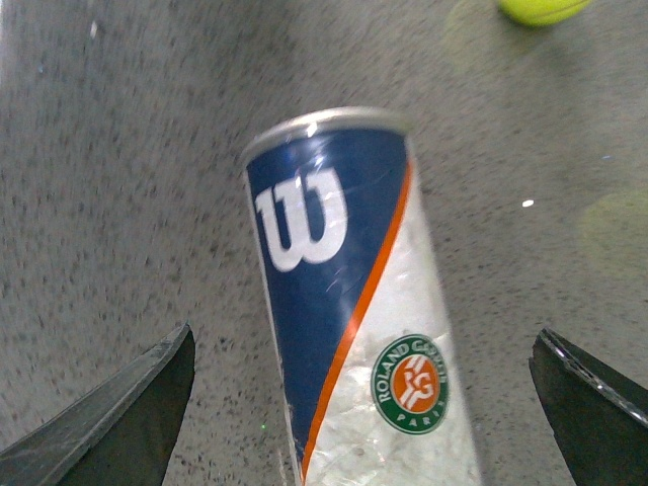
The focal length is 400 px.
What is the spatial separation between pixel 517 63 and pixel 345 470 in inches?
11.13

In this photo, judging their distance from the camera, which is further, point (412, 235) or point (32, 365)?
point (32, 365)

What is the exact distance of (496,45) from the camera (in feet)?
0.907

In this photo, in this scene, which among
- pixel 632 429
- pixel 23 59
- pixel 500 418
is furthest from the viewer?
pixel 500 418

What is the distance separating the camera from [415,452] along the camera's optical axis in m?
0.119

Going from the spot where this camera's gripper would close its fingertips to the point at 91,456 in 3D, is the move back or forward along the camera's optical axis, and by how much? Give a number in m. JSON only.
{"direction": "back", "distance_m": 0.039}

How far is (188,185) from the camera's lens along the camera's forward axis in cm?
19.4

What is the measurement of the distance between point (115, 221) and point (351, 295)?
12.1cm

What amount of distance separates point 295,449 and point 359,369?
3.3cm

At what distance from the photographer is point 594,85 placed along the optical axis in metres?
0.294

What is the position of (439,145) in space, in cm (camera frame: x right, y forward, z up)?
(7.0, 24.3, 6.2)

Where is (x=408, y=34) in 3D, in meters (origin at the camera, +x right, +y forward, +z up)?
(0.053, 0.254, 0.135)

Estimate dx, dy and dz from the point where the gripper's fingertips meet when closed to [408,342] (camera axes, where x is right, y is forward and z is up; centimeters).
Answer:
(1.8, 2.3, -0.6)

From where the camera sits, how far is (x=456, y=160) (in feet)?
0.800

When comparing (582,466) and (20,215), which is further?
(20,215)

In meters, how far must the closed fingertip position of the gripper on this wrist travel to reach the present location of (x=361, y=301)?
0.022

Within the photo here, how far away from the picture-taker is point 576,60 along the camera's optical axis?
29.5 centimetres

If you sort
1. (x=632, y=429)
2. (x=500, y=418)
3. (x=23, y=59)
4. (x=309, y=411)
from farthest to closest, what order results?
1. (x=500, y=418)
2. (x=23, y=59)
3. (x=309, y=411)
4. (x=632, y=429)

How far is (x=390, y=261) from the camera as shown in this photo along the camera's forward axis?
12.5 centimetres

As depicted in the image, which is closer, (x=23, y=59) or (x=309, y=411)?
(x=309, y=411)

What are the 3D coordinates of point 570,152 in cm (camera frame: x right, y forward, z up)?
(16.8, 27.2, 6.5)

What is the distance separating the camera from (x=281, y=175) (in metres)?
0.126

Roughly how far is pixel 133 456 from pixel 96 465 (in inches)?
0.42

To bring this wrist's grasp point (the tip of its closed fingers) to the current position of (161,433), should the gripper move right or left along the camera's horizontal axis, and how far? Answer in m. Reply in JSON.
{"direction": "left", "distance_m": 0.042}

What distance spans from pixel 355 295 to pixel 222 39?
0.170 m

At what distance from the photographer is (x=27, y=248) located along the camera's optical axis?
168mm

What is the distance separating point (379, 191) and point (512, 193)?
16.0 cm
